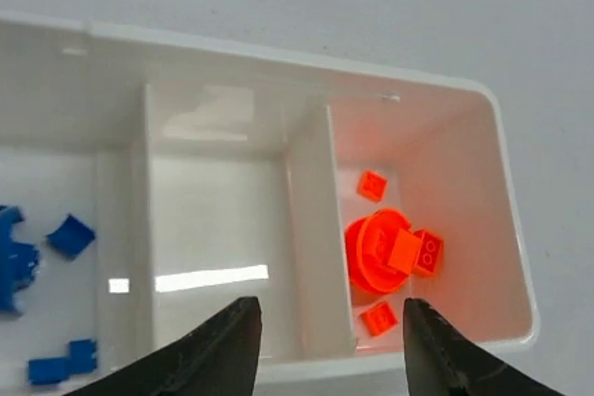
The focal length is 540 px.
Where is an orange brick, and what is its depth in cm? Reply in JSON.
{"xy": [378, 318], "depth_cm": 32.9}
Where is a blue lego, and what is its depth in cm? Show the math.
Location: (73, 235)
Edges: (58, 250), (84, 224)
Apparent span = sqrt((84 - 58)**2 + (250 - 224)**2) = 37 px
Physical span ~ 1.7 cm
Depth = focal length * physical span / apparent span = 540 * 1.7 / 37 = 24.8 cm
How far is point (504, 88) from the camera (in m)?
0.43
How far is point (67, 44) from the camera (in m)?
0.21
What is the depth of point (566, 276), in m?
0.41
